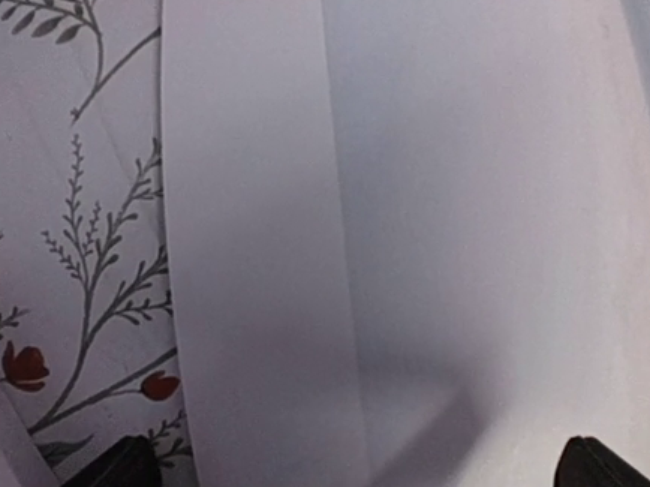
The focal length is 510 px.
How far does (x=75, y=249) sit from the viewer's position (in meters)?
0.101

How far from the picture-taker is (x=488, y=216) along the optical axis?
11.6 centimetres

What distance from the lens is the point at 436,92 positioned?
11.6 centimetres

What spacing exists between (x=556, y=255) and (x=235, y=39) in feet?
0.306

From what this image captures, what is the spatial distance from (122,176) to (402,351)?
0.236 ft

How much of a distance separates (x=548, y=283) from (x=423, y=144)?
1.84 inches

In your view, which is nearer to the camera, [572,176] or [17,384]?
[17,384]

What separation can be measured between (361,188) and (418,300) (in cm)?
2.8

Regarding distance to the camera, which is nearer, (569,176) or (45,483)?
(45,483)

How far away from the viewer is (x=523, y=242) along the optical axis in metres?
0.117

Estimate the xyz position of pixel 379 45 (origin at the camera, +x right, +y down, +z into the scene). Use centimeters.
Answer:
(1.3, -4.7, 11.4)

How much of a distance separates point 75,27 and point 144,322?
7.0 centimetres

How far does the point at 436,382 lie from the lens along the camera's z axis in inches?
4.40

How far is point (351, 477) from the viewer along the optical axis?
0.352 ft

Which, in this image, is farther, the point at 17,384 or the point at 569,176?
the point at 569,176

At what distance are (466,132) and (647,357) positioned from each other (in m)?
0.083

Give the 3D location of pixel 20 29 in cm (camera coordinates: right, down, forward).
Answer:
(-7.4, -5.0, 10.1)

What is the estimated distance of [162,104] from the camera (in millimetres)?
105

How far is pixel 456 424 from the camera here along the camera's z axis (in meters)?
0.112

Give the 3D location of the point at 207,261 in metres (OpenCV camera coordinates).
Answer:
(-0.025, 0.004, 0.105)

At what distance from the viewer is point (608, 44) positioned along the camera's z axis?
0.416ft
